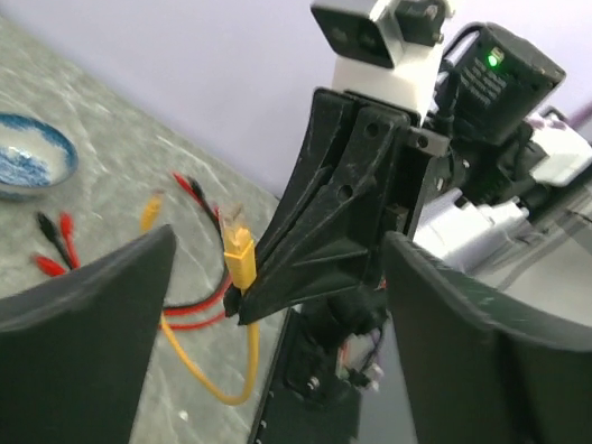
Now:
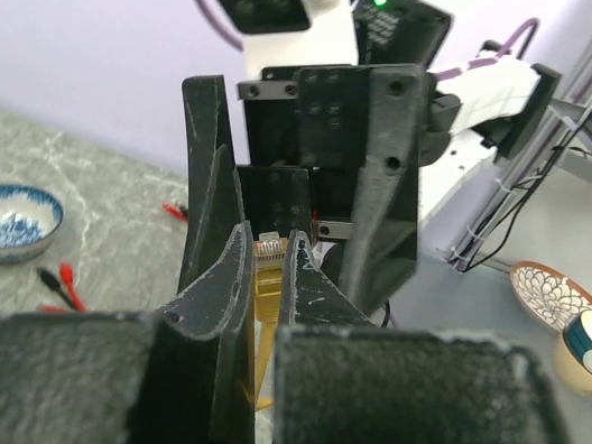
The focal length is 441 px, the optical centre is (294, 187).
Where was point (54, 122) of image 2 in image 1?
[75, 58]
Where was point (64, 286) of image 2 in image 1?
[62, 238]
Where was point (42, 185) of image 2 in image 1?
[54, 123]
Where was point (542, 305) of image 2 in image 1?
hidden
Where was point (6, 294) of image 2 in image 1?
[0, 233]
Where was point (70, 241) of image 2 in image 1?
[75, 191]
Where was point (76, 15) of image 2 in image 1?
out of view
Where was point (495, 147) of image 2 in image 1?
[526, 208]
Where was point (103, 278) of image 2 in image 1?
[103, 238]
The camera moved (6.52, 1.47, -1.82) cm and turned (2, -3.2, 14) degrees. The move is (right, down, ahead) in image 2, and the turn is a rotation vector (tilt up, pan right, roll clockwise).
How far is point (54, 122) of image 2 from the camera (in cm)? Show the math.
Same point in image 1: (75, 58)
Lens distortion: small
Without the rotation = (75, 58) rotated by (-2, 3.2, -14) degrees = (84, 129)
Parallax in x = 84 - 54 = 30 px
Pixels from centre = 84 - 294 = -210 px
Depth = (focal length * move right - pixels from centre * move ahead) / parallax = (441 * 6.52 - (-210) * (-1.82)) / 30 = (2875.32 - 382.2) / 30 = 2493.12 / 30 = 83.1 cm
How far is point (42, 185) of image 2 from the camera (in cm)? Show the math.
Same point in image 1: (54, 123)
Lens distortion: small
Without the rotation = (54, 123) rotated by (-2, 3.2, -14) degrees = (79, 195)
Parallax in x = 79 - 42 = 37 px
Pixels from centre = 79 - 294 = -215 px
Depth = (focal length * move right - pixels from centre * move ahead) / parallax = (441 * 6.52 - (-215) * (-1.82)) / 37 = (2875.32 - 391.3) / 37 = 2484.02 / 37 = 67.1 cm
